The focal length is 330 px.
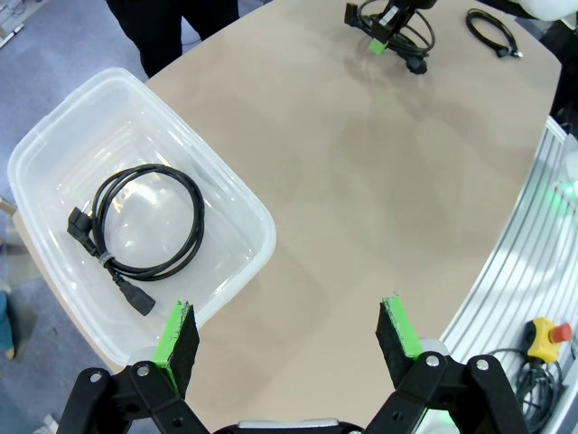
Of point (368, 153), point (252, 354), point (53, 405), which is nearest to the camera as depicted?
point (252, 354)

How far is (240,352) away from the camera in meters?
0.370

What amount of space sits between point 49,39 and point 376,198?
2.574 metres

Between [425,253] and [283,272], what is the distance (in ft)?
0.646

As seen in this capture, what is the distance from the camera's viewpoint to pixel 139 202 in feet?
1.340

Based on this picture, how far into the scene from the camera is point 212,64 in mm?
499

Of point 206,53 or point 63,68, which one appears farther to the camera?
point 63,68

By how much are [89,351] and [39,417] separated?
1.652 ft

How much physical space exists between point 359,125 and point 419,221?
170 millimetres

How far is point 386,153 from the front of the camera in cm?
46.5

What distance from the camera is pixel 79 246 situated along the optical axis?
1.206ft

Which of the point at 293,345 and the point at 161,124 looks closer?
the point at 161,124

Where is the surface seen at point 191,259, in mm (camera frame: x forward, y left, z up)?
(375, 114, -42)

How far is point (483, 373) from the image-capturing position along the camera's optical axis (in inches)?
3.20

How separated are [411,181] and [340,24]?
0.346m

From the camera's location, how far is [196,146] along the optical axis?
324mm

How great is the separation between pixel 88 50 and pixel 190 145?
2.018 metres

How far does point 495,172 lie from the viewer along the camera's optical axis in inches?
18.59

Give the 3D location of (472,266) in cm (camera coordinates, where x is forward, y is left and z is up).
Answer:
(42.1, -26.7, -6.2)

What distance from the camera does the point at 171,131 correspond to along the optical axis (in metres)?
0.343

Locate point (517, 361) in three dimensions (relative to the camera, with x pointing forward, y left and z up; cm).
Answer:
(51.7, -47.5, -28.4)

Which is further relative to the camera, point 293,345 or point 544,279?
point 544,279

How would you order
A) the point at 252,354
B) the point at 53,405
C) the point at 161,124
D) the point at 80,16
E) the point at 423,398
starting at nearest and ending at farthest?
1. the point at 423,398
2. the point at 161,124
3. the point at 252,354
4. the point at 53,405
5. the point at 80,16
